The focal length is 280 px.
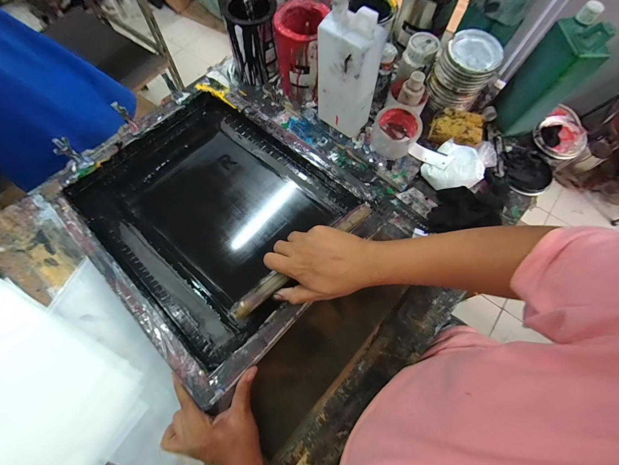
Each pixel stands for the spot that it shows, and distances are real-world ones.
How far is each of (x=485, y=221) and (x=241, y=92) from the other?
59.5cm

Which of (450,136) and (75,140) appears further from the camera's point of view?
(75,140)

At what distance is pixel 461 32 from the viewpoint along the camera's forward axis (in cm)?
53.3

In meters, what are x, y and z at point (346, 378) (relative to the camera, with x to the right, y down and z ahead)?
(0.059, 0.234, 0.449)

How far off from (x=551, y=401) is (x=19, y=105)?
90.9 centimetres

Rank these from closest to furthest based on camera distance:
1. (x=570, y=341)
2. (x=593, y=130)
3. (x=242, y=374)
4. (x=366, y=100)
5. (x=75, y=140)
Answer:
(x=570, y=341)
(x=242, y=374)
(x=366, y=100)
(x=75, y=140)
(x=593, y=130)

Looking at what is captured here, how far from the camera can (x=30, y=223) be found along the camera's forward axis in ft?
1.778

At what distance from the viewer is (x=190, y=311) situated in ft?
1.455

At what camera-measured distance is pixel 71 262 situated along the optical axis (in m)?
0.513

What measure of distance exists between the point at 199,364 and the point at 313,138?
0.481m

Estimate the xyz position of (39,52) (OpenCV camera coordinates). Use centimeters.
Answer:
(-58.9, -39.1, 60.8)

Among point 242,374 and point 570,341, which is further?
point 242,374

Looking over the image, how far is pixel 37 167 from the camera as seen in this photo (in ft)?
1.901

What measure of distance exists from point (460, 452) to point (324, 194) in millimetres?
396

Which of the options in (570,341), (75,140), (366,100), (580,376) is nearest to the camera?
(580,376)

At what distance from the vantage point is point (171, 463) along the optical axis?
0.396m

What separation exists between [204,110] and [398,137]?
437mm

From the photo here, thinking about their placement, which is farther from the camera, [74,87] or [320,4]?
[74,87]

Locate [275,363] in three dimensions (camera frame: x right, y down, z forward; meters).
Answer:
(-0.077, 0.301, 0.642)

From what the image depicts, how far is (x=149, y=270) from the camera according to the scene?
47.6cm

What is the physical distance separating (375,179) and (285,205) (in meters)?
0.200

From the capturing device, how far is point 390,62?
55.1 centimetres

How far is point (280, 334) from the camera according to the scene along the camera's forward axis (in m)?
0.397
